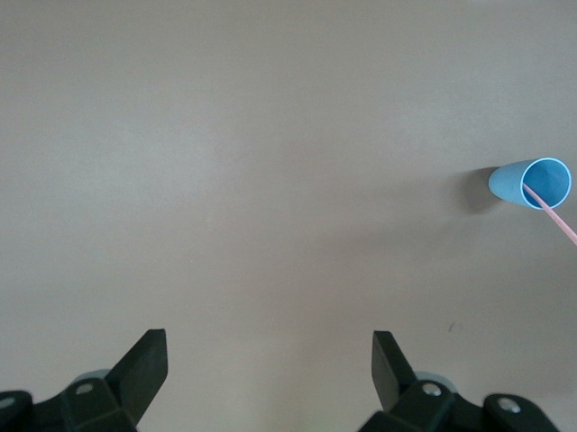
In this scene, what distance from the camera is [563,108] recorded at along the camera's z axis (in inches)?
23.78

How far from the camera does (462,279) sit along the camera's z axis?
2.111 ft

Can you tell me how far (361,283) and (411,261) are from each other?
0.099 m

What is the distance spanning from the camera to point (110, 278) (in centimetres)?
62.2

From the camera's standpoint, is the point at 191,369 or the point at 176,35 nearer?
the point at 176,35

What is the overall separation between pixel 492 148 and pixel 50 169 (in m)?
0.767

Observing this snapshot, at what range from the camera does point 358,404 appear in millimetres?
673

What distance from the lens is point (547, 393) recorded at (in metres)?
0.683

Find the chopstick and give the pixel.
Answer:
(563, 228)

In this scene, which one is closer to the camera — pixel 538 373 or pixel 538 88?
pixel 538 88

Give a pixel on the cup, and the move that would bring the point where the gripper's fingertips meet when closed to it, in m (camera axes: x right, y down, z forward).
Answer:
(532, 182), offset (0.411, -0.125, 0.412)

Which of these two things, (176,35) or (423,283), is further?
(423,283)

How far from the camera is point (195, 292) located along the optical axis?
63.1 cm

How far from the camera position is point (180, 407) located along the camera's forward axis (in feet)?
2.173

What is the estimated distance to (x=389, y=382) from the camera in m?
0.124

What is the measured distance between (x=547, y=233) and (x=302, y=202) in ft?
1.495

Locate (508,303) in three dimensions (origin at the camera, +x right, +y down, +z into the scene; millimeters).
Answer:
(410, 158, 653)

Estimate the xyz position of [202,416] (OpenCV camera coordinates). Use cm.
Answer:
(-17.1, 37.8, 66.6)

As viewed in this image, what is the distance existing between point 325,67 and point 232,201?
0.274 meters
